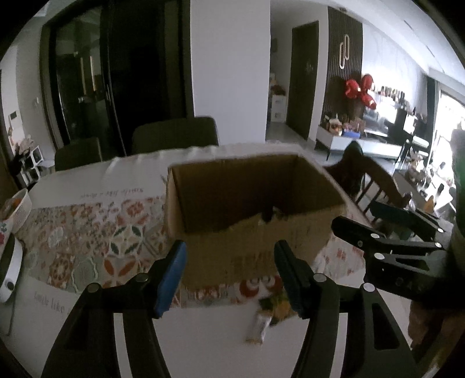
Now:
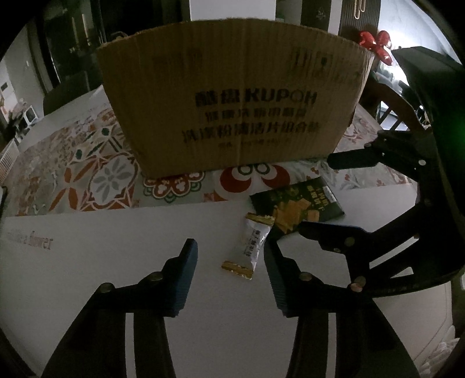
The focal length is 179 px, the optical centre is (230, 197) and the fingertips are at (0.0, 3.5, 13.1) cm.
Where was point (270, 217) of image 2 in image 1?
[271, 312]
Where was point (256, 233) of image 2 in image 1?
[263, 323]
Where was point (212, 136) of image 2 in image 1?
[237, 271]
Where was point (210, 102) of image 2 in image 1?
[238, 260]
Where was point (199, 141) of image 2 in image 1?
[229, 273]
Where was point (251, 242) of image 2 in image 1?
[261, 328]
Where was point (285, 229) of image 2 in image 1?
[280, 318]
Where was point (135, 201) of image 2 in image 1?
[183, 302]
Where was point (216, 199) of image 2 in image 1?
[238, 302]
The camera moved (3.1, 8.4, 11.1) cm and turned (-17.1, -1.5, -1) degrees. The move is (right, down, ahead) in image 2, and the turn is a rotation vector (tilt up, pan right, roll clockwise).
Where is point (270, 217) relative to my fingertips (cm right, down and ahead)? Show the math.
In image 1: (271, 312)
Lens distortion: too large to triangulate
Estimated depth ≈ 15.3 cm
Right of the camera = (x - centre x) · depth / focal length = (270 - 230) · 15.3 / 179 = 3.4 cm
Down from the camera = (y - centre y) · depth / focal length = (217 - 197) · 15.3 / 179 = 1.7 cm
From the fingertips = (right, down, depth) - fingertips = (3.4, 1.7, 15.3) - (0.0, 3.5, 13.1) = (3.4, -1.8, 2.2) cm
Between the fingers? no
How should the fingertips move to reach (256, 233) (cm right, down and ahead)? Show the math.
In image 1: (263, 323)
Lens distortion: too large to triangulate
Estimated depth ≈ 14.4 cm
Right of the camera = (x - centre x) · depth / focal length = (256 - 230) · 14.4 / 179 = 2.1 cm
Down from the camera = (y - centre y) · depth / focal length = (233 - 197) · 14.4 / 179 = 2.9 cm
From the fingertips = (right, down, depth) - fingertips = (2.1, 2.9, 14.4) - (0.0, 3.5, 13.1) = (2.1, -0.6, 1.3) cm
Between the fingers? maybe
